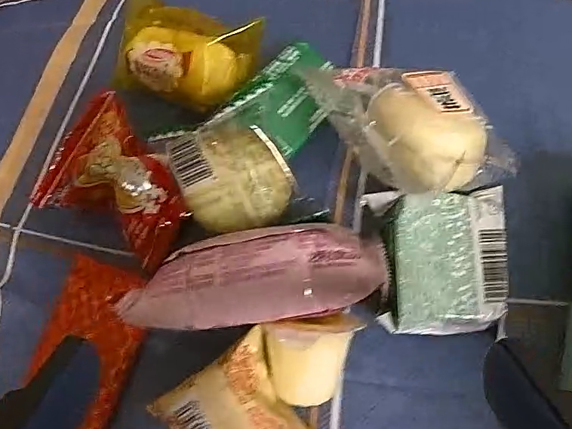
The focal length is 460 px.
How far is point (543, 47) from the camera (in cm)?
25.3
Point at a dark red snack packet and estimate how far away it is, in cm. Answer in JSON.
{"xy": [99, 166], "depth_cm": 20.9}
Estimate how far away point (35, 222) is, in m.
0.25
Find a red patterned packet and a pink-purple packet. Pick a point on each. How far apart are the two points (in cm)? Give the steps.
Red patterned packet: pixel (83, 312), depth ≈ 21.9 cm
Pink-purple packet: pixel (313, 268), depth ≈ 17.2 cm
Gap in the image plane ≈ 11.9 cm
Depth gap = 21.9 - 17.2 = 4.7 cm
Distance = √(gap in the image plane² + depth gap²) = √(11.9² + 4.7²) = 12.8 cm
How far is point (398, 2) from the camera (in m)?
0.28
